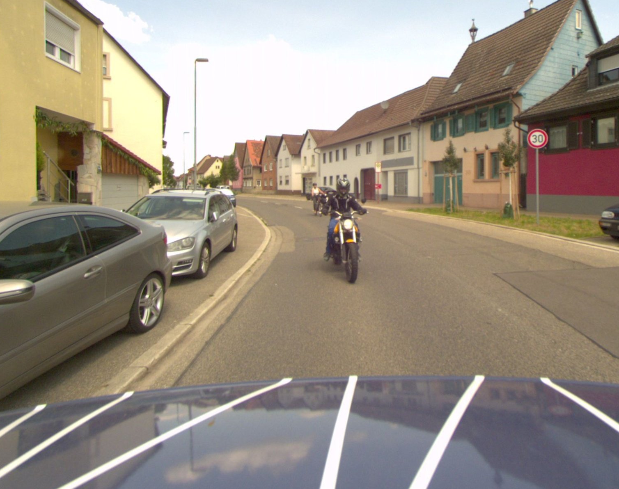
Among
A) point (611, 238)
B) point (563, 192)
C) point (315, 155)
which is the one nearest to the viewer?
point (611, 238)

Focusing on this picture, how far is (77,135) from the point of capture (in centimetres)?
1275

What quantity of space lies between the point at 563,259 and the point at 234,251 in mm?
7533

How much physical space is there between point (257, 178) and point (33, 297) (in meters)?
77.9

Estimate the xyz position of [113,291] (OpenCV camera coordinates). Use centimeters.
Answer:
(-176, 40, 380)

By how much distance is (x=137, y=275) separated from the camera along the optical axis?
4.23 meters

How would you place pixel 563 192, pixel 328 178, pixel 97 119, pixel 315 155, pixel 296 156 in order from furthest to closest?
1. pixel 296 156
2. pixel 315 155
3. pixel 328 178
4. pixel 563 192
5. pixel 97 119

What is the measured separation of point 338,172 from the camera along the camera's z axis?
40719 mm

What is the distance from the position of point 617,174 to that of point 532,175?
3943 millimetres

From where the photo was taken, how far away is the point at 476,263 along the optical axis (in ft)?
24.1

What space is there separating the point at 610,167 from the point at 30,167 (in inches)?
733

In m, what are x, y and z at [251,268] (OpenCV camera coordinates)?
(-1.14, 0.45, 8.22)

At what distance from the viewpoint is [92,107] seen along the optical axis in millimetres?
12253

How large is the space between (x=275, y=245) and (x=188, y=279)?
5471 millimetres

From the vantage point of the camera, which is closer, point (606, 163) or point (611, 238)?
point (611, 238)

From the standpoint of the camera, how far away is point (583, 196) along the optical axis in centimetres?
1400

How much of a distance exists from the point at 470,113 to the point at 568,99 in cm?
650

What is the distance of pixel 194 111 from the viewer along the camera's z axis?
1938cm

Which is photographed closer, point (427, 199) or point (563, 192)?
point (563, 192)

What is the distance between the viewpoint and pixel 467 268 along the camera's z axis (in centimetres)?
696

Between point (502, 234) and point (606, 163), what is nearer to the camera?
point (502, 234)

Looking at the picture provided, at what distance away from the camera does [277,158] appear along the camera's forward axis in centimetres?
6301

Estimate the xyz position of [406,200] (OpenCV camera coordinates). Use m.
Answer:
(7.56, -3.35, 27.76)
